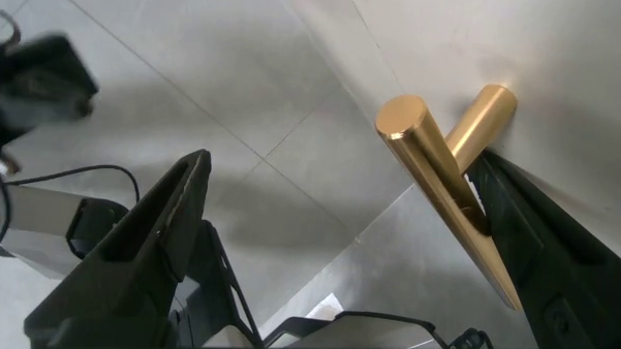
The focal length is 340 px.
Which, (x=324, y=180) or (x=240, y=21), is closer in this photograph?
(x=240, y=21)

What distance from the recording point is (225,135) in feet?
1.918

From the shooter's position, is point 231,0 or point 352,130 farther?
point 352,130

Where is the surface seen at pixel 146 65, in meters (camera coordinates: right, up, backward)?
(-0.234, 0.156, -0.481)

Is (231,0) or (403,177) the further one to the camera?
(403,177)

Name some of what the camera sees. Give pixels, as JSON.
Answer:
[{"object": "brass handle", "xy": [439, 165]}]

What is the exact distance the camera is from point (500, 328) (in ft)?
1.999

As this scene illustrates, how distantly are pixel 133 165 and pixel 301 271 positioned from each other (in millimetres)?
482

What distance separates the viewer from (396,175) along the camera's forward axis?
2.612ft

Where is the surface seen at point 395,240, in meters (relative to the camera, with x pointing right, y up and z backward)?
(0.206, -0.159, -0.814)

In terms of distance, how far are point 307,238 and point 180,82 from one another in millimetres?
461

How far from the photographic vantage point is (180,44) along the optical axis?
1.543 feet

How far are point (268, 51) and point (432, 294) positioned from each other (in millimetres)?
580

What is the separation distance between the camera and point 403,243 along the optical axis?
798mm

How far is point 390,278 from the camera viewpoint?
0.777 m

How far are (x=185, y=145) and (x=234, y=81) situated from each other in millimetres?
139

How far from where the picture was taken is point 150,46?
46.0 centimetres

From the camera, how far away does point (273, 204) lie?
715mm
